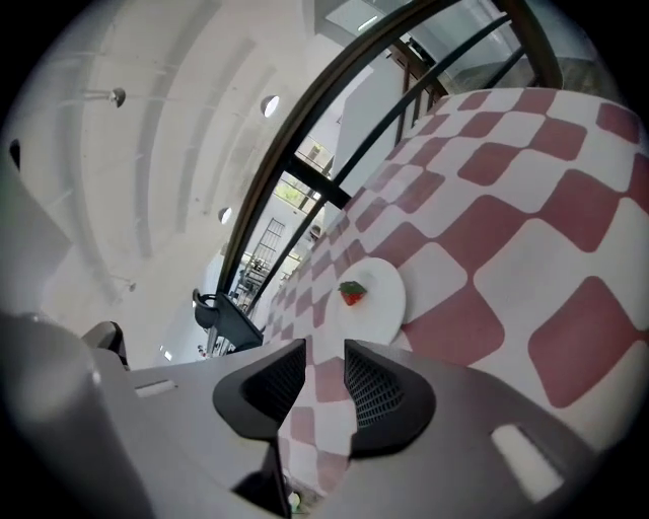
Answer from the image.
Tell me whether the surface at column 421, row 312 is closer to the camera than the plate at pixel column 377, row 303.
yes
